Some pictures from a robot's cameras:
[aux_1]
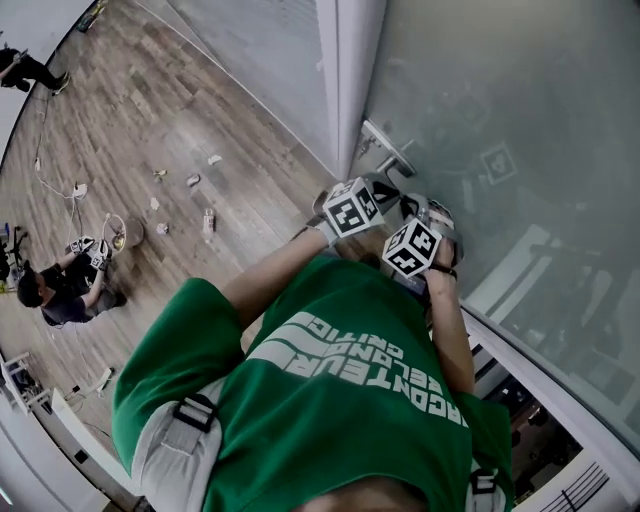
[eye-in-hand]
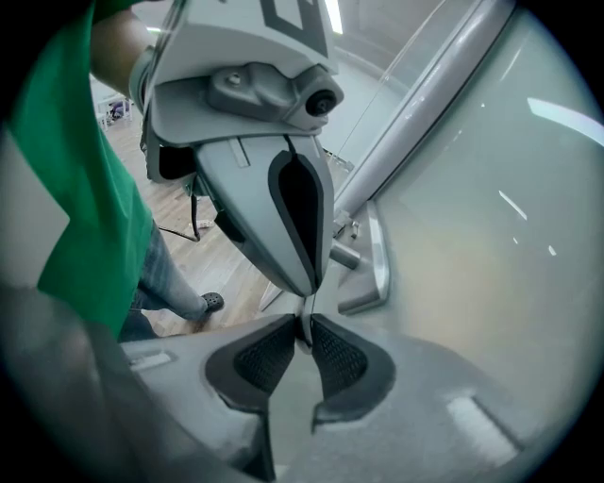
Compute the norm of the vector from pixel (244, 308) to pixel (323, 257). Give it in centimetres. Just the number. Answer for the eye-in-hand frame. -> 103.4
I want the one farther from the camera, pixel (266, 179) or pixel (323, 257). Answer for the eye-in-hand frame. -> pixel (323, 257)
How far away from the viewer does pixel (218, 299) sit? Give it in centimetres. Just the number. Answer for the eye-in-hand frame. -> 85.2
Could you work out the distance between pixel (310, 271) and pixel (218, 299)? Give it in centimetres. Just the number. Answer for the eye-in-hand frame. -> 101.2
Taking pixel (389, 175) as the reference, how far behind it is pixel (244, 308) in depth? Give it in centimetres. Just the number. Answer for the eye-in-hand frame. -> 73.6
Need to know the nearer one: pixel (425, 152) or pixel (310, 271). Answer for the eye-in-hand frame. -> pixel (310, 271)
